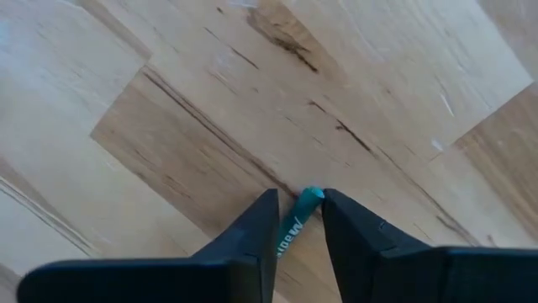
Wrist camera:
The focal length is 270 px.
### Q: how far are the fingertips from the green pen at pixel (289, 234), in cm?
1.4 cm

